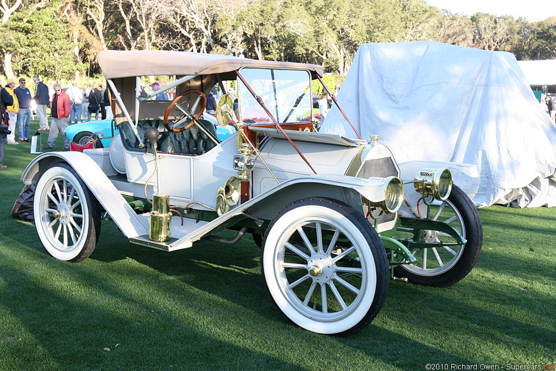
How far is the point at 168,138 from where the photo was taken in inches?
200

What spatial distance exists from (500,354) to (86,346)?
2.83 meters

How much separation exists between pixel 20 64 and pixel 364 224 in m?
38.3

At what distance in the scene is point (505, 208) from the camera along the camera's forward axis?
8.06 meters

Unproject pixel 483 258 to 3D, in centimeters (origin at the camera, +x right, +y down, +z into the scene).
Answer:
(233, 82, 548)

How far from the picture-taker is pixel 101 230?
6266 mm

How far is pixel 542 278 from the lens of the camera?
4.81 meters

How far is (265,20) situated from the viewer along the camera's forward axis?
44.0 m

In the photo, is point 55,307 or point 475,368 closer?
point 475,368

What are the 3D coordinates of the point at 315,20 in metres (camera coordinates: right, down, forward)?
(3.84, -16.72, 49.16)

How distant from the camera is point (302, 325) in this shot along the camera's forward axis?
11.6 ft

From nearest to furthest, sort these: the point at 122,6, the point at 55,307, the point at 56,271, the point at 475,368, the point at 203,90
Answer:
the point at 475,368 → the point at 55,307 → the point at 56,271 → the point at 203,90 → the point at 122,6

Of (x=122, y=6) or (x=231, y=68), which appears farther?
(x=122, y=6)

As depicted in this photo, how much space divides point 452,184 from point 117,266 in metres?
3.35

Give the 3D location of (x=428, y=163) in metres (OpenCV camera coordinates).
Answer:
(1.39, -0.20, 4.46)

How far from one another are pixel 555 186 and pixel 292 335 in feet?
22.5

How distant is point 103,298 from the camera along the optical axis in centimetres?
409

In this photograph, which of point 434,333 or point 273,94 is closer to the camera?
point 434,333

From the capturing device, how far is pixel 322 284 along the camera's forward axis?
3.56 m

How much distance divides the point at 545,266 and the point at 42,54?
37297 mm

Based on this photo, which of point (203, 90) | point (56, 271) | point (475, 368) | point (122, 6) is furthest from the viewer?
point (122, 6)

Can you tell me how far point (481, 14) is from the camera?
258ft

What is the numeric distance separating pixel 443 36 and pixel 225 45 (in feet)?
139
